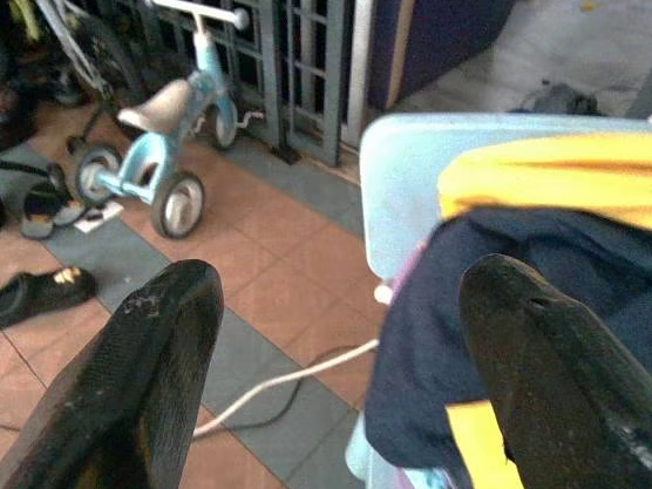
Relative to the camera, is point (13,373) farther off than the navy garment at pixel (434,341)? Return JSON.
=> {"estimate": true}
